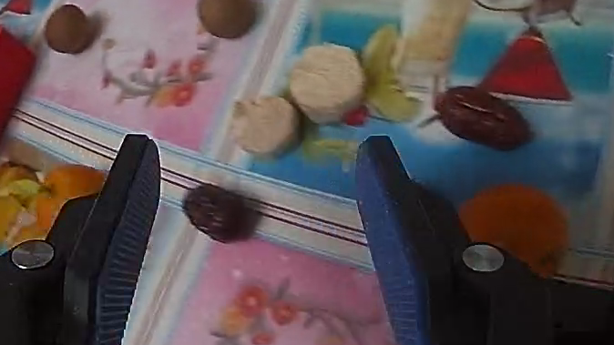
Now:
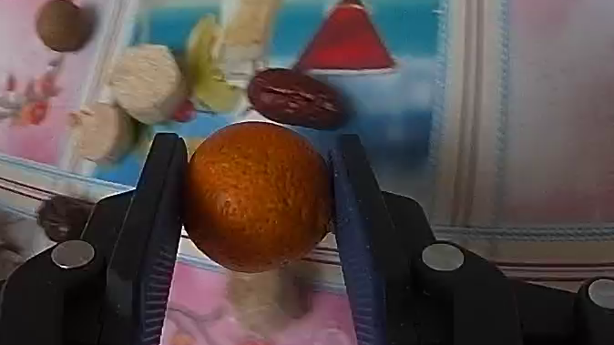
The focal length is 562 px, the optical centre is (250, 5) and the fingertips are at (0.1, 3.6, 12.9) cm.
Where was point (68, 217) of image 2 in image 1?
[226, 207]
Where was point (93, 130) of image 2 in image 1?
[261, 122]
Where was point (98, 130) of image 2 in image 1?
[268, 123]
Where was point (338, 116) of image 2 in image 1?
[519, 139]
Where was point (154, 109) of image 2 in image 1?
[335, 109]
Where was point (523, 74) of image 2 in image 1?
out of view
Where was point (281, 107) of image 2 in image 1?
[471, 124]
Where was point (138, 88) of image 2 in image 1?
[321, 86]
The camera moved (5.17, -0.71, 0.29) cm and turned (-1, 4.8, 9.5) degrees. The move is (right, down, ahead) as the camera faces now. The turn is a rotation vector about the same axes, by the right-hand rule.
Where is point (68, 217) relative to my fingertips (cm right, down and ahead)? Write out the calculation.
Same point in image 1: (226, 207)
Lens distortion: too large to triangulate
Depth ≈ 18.3 cm
Right of the camera ≈ -6.5 cm
Down from the camera ≈ 7.6 cm
Offset = (right, down, depth) − fingertips = (-6.5, 7.6, 18.3) − (0.1, 3.6, 12.9) = (-6.6, 4.0, 5.4) cm
Would the fingertips close on that exact spot? no
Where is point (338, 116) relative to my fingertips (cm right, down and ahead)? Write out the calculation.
Same point in image 1: (519, 139)
Lens distortion: too large to triangulate
Depth ≈ 16.2 cm
Right of the camera = (x − centre x) × depth ÷ focal length = (338 − 250) × 16.2 ÷ 562 = 2.5 cm
Down from the camera = (y − centre y) × depth ÷ focal length = (116 − 5) × 16.2 ÷ 562 = 3.2 cm
Offset = (right, down, depth) − fingertips = (2.5, 3.2, 16.2) − (0.1, 3.6, 12.9) = (2.4, -0.4, 3.3) cm
Would the fingertips close on that exact spot? no
